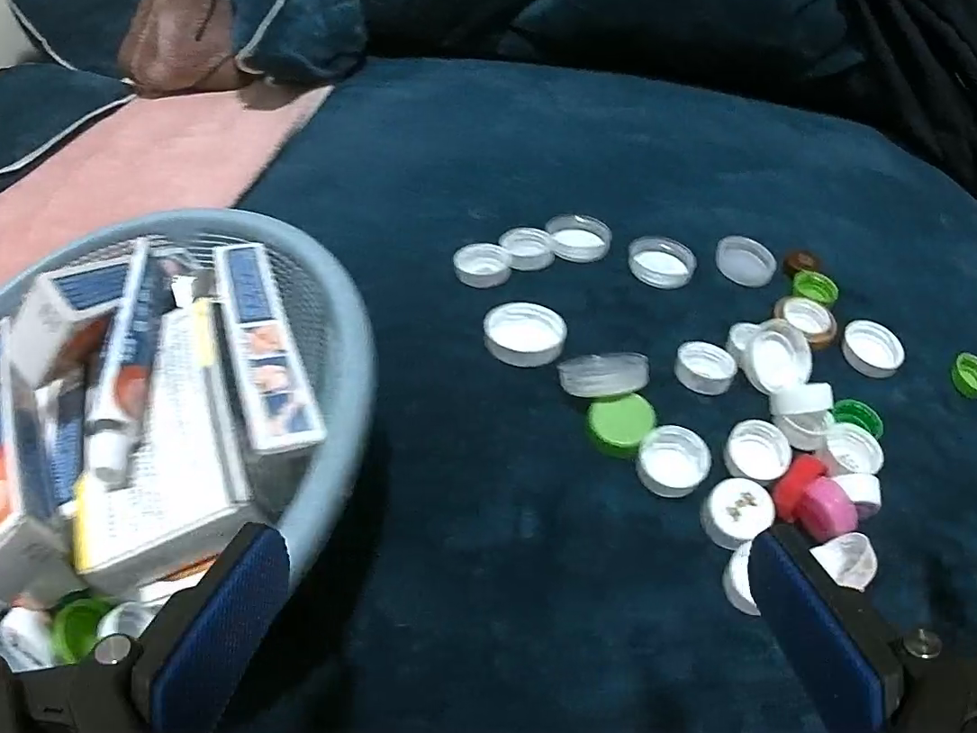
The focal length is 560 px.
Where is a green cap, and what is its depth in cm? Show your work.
Location: (618, 424)
Edges: (594, 403), (642, 439)
Apparent size = sqrt((642 - 594)**2 + (439 - 403)**2) = 60 px
True size ~ 2.7 cm
Distance from the camera = focal length * true size / apparent size = 560 * 2.7 / 60 = 25.2 cm
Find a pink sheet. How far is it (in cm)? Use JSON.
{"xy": [198, 148], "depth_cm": 48.5}
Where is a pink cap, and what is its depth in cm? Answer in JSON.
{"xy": [828, 513], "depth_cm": 20.0}
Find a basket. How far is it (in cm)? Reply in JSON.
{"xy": [338, 306], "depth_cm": 20.8}
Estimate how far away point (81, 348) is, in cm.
15.7
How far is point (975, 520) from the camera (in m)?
0.213
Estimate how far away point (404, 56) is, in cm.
66.9
